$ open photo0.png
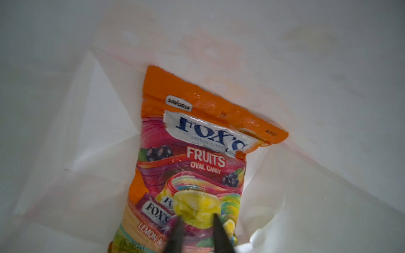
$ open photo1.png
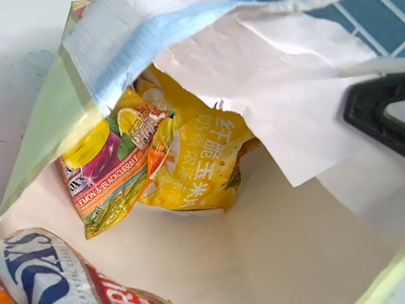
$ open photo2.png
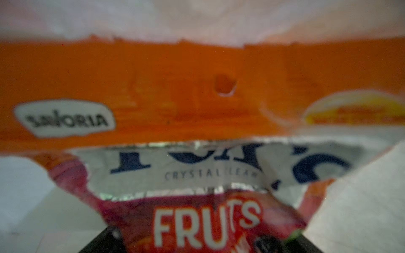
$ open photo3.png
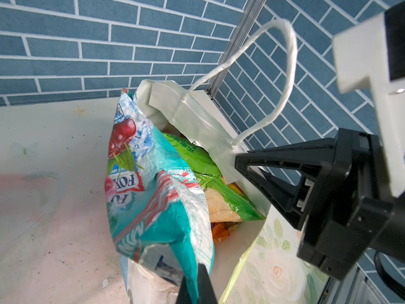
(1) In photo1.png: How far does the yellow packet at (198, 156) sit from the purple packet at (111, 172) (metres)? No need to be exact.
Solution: 0.08 m
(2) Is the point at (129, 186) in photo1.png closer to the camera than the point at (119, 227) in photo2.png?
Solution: no
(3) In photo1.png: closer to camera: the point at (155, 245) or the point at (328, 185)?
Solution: the point at (328, 185)
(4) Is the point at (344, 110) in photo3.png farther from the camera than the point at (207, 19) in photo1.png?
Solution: yes
